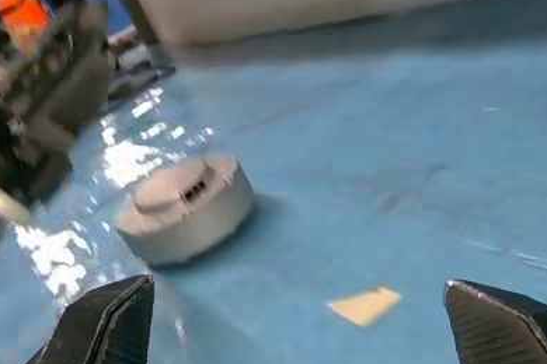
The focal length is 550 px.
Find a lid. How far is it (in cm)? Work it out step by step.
Position in the image: (176, 191)
Endpoints: (123, 240), (248, 178)
Size in pixels = √((248 − 123)² + (240 − 178)²) = 140 px
True size ≈ 9.2 cm
Depth = focal length × true size ÷ size in pixels = 550 × 9.2 ÷ 140 = 36.1 cm
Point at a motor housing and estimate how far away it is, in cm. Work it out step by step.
Position in the image: (192, 230)
Endpoints: (123, 240), (247, 178)
Size in pixels = √((247 − 123)² + (240 − 178)²) = 139 px
True size ≈ 9.2 cm
Depth = focal length × true size ÷ size in pixels = 550 × 9.2 ÷ 139 = 36.4 cm
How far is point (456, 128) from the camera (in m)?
0.356
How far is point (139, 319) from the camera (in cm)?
9.1
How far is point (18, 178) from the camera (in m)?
0.250
